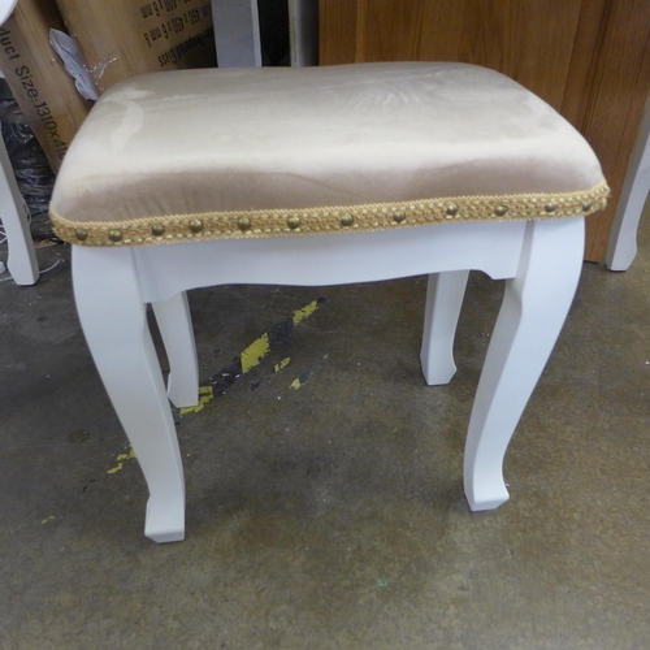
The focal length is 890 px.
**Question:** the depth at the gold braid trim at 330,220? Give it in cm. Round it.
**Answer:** Around 64 centimeters.

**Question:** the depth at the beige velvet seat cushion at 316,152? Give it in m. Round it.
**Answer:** The depth is 0.63 meters.

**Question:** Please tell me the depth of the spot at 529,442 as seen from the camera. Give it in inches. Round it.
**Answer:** 39 inches from the camera.

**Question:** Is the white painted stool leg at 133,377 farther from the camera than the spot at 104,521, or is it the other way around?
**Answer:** The spot at 104,521 is more distant.

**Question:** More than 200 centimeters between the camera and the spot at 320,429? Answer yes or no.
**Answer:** No.

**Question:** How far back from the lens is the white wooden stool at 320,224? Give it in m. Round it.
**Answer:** About 0.64 meters from the camera.

